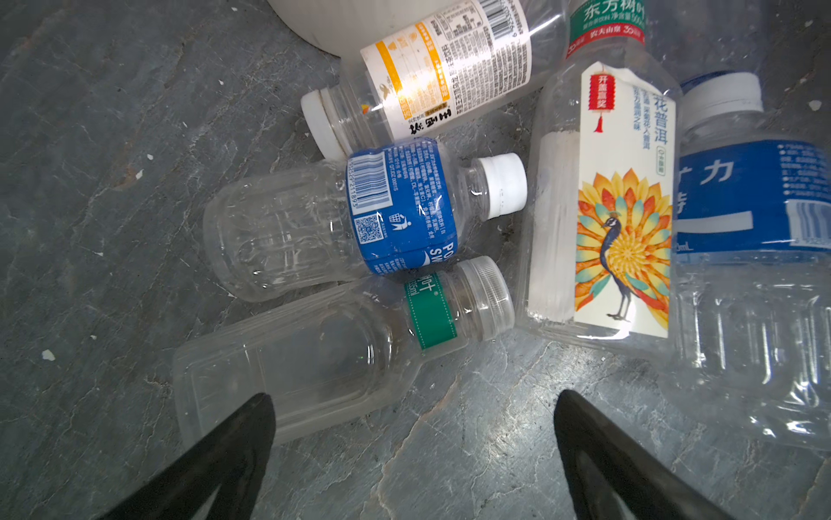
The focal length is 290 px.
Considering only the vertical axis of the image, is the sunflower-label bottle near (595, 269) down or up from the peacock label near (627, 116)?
down
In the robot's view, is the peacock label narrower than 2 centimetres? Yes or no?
no
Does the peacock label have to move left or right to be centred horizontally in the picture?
left
